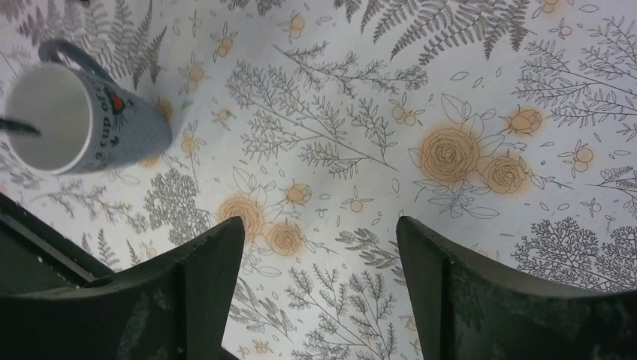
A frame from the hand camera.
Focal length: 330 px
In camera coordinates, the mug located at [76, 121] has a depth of 232 millimetres.
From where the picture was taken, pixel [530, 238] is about 230 millimetres away.
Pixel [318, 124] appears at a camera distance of 254 millimetres.
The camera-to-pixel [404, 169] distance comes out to 244 millimetres.
